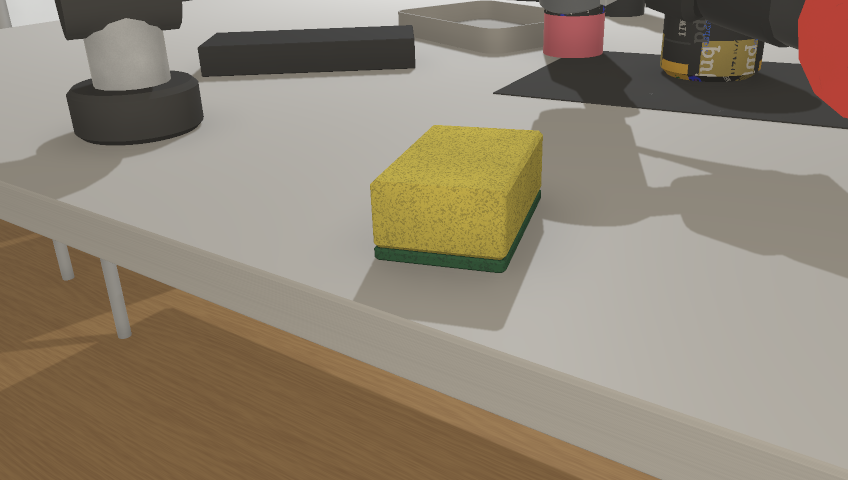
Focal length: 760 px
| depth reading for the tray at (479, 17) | 99.6 centimeters |
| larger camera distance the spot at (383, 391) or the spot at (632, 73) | the spot at (383, 391) |
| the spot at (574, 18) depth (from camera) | 73.4 centimeters |
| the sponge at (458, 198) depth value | 32.2 centimeters |
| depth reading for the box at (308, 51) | 72.4 centimeters |
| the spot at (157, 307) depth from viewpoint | 175.5 centimeters |
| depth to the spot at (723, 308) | 29.8 centimeters |
